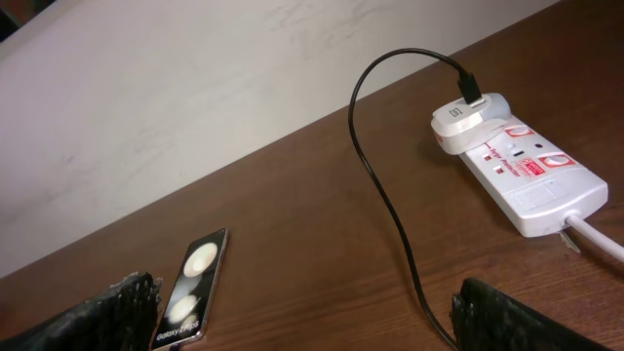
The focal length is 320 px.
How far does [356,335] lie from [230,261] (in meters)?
0.21

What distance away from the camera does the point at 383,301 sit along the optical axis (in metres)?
0.27

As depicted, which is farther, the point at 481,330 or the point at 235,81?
the point at 235,81

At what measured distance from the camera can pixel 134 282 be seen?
84 mm

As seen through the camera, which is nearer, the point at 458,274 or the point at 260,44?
the point at 458,274

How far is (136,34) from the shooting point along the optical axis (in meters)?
0.53

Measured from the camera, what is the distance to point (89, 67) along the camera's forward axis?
55.7 centimetres

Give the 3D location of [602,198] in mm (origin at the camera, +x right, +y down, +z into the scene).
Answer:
(218, 18, 233)

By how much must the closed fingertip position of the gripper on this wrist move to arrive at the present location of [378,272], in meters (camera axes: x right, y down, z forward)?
(0.064, 0.055, 0.197)

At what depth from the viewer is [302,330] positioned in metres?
0.28

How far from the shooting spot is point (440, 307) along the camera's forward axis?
240 millimetres

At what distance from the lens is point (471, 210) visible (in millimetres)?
294

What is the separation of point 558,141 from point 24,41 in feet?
2.57

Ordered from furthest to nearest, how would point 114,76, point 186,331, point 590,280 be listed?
1. point 114,76
2. point 186,331
3. point 590,280

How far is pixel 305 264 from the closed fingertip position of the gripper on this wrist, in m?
0.26

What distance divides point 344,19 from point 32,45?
53.2 cm

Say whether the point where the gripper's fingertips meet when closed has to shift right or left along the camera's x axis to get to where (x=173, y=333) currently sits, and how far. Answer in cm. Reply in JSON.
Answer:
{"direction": "left", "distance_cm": 15.2}

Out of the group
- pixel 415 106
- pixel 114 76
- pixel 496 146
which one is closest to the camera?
pixel 496 146

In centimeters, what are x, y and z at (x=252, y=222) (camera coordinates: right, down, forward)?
(-8.3, 7.0, 45.8)

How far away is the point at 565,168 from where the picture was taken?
250 mm

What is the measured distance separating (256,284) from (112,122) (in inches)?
18.56

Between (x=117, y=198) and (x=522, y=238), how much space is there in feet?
2.50

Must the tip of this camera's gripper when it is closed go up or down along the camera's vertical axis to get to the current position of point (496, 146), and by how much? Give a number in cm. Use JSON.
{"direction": "up", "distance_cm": 6.2}

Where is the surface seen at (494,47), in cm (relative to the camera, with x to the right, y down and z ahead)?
(30.1, -20.6, 50.8)

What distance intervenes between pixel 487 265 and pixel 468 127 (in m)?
0.13

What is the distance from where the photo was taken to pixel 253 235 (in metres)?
0.43

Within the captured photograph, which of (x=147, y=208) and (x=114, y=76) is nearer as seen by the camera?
(x=114, y=76)
